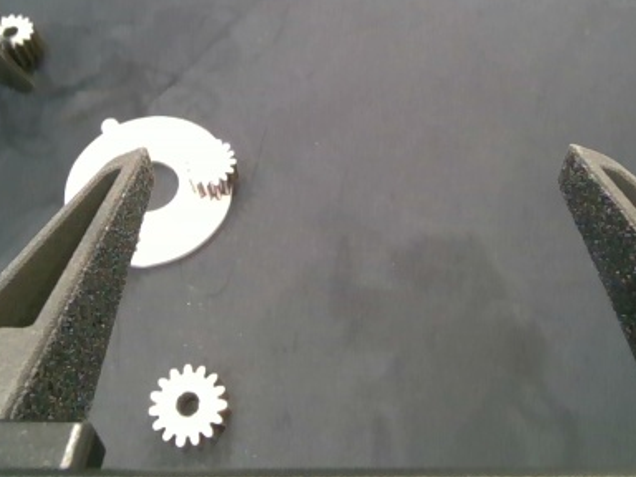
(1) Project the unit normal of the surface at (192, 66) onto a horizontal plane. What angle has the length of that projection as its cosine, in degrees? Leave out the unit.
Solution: 90
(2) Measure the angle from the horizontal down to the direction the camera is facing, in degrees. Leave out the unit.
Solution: 67
